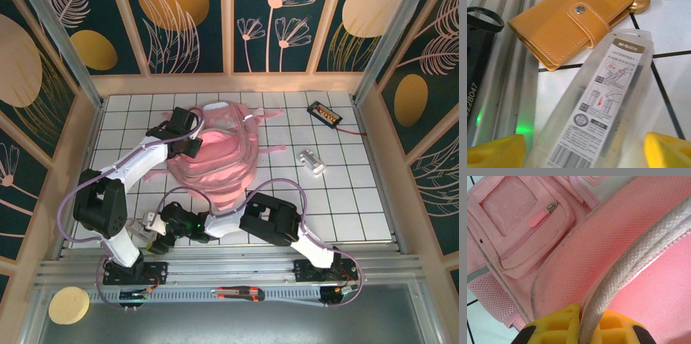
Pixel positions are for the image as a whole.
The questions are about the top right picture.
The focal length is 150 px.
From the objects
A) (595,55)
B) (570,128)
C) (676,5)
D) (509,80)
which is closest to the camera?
(570,128)

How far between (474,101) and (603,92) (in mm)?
106

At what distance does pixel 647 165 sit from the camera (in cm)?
8.9

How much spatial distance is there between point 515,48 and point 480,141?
0.293 feet

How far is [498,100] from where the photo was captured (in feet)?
0.406

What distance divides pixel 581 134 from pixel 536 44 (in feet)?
0.284

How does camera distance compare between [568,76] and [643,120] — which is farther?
[568,76]

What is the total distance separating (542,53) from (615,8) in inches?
3.22

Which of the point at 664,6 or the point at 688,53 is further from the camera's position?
the point at 664,6

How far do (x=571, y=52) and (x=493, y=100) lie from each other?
76 millimetres

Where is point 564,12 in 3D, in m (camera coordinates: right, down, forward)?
(-0.014, -0.068, 0.142)

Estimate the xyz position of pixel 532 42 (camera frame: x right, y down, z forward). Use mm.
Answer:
(-40, -36, 131)

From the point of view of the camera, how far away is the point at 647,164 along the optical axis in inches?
3.51

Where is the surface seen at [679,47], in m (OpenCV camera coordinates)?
(0.089, -0.032, 0.131)

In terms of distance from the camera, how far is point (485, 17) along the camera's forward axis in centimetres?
17.7

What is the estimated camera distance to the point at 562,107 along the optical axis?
95mm

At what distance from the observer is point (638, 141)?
0.096m

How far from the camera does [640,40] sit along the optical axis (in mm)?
118

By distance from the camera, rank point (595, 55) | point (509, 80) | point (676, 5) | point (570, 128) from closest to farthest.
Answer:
point (570, 128) → point (595, 55) → point (509, 80) → point (676, 5)

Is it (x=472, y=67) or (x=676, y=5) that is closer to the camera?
(x=472, y=67)

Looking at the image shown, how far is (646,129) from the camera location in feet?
0.326

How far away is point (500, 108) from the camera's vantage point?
0.395ft

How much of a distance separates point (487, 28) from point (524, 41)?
0.035m
